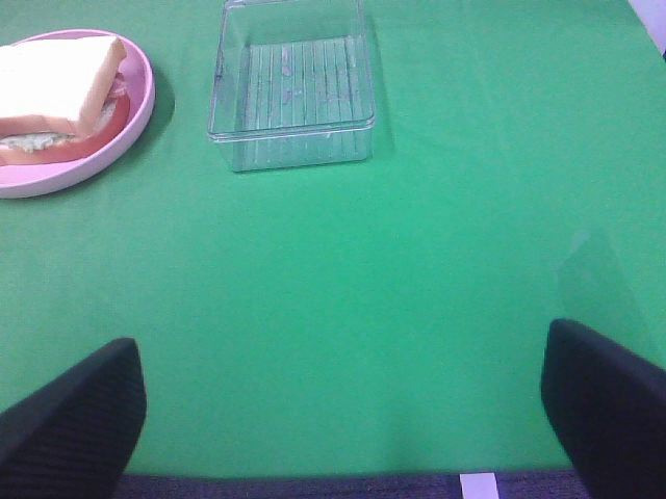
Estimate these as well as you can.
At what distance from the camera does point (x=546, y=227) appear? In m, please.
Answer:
0.382
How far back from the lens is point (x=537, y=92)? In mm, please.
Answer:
460
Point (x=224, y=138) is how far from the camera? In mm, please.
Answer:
401
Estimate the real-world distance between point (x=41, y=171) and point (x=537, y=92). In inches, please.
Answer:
17.1
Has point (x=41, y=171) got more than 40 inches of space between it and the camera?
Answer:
no
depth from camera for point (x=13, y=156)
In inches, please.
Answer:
17.7
